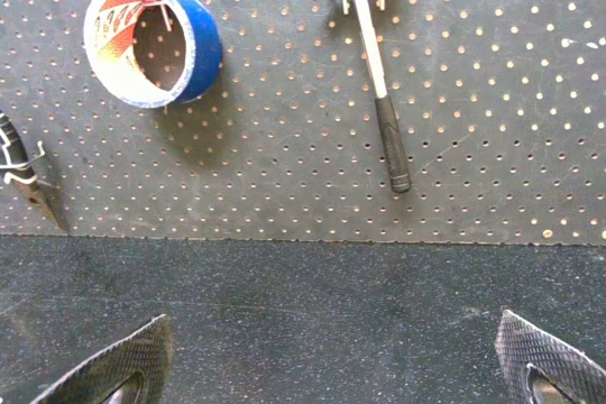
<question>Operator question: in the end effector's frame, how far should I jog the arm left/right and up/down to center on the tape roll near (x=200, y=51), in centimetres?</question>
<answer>left by 10.8 centimetres, then up by 4.5 centimetres</answer>
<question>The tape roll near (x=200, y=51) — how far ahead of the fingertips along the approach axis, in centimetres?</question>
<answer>22.9 centimetres</answer>
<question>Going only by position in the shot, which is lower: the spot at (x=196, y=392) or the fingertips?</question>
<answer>the spot at (x=196, y=392)</answer>
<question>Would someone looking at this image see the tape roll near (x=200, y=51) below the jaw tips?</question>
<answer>no</answer>
